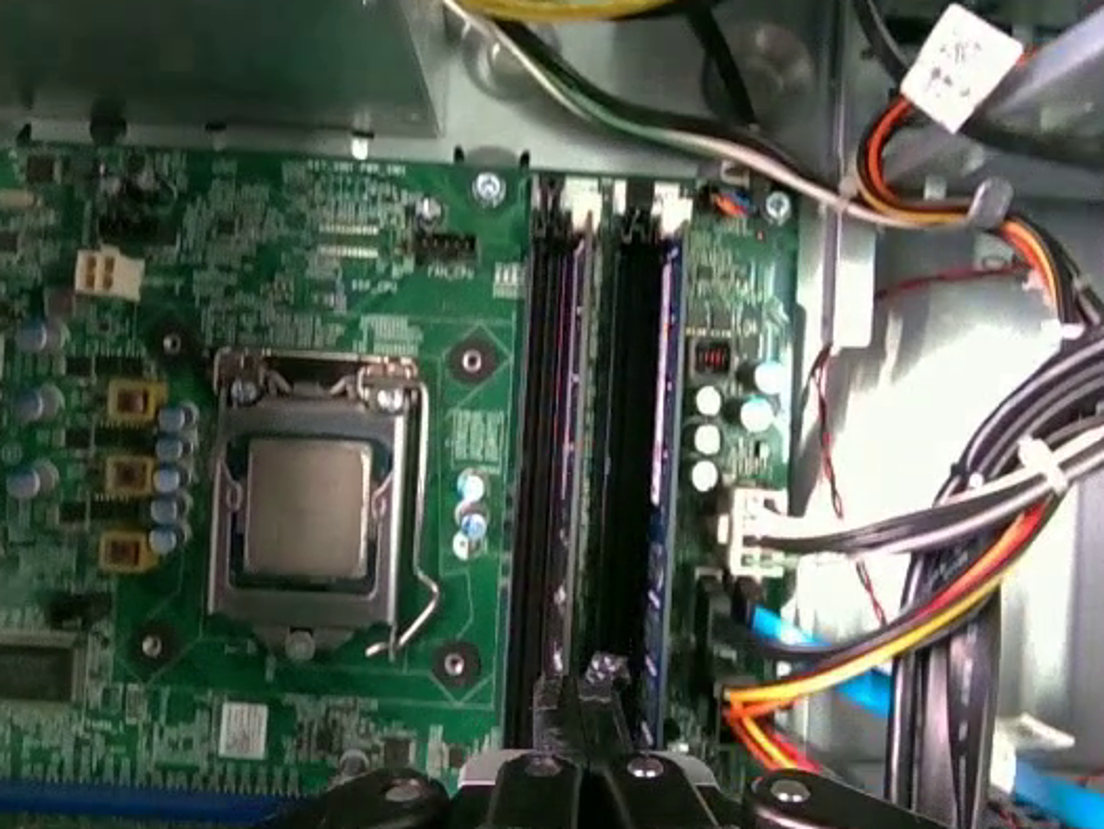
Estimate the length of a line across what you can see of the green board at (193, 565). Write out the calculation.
Physical span ≈ 15.8 cm
Endpoints: (193, 154), (193, 788)
Apparent span = 788 - 154 = 634 px
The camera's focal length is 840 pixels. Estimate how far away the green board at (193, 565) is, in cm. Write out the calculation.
Distance = focal length × physical span / apparent span = 840 × 15.8 / 634 = 20.9 cm
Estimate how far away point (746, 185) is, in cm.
20.7
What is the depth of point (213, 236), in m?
0.208
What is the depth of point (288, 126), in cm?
21.4
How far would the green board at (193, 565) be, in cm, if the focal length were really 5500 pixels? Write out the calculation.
Distance = focal length × physical span / apparent span = 5500 × 15.8 / 634 = 137.1 cm
